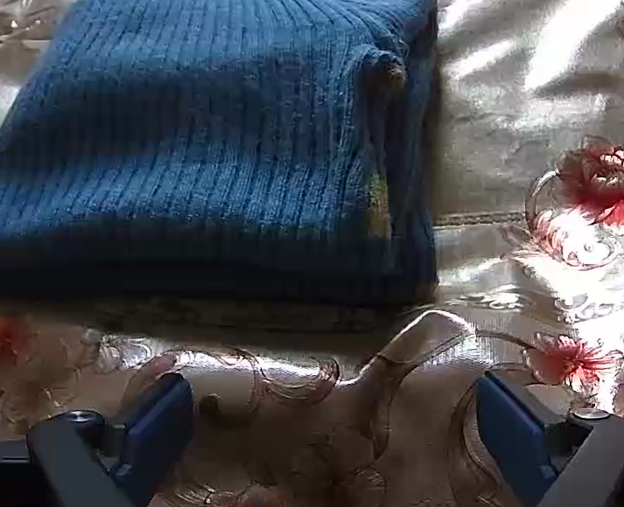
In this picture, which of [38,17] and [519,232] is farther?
[38,17]

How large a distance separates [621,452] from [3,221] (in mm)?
203

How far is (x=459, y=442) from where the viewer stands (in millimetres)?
164

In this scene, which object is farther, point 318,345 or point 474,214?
point 474,214

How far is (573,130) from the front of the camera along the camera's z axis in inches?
10.18

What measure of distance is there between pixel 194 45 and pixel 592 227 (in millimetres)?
167

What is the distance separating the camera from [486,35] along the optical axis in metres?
0.314

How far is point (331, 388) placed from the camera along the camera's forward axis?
0.174m

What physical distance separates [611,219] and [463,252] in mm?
59

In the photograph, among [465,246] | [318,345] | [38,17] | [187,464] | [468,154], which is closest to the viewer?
[187,464]

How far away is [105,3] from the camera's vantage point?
0.913 feet

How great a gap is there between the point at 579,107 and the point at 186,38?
171 mm

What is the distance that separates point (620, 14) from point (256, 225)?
0.231 metres

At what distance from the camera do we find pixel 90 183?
21.8cm

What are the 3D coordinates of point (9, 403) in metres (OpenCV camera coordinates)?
(-0.095, 0.047, 0.185)

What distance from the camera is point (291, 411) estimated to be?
171 mm

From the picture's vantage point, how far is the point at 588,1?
1.022 ft

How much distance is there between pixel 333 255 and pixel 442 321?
37 mm

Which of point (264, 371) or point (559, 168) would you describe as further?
point (559, 168)

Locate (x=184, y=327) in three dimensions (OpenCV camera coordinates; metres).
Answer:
(-0.039, 0.023, 0.196)

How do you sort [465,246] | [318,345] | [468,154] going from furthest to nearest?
[468,154]
[465,246]
[318,345]

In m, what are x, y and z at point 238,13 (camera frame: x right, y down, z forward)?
(-0.032, -0.101, 0.263)

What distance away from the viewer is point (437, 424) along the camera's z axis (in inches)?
6.63
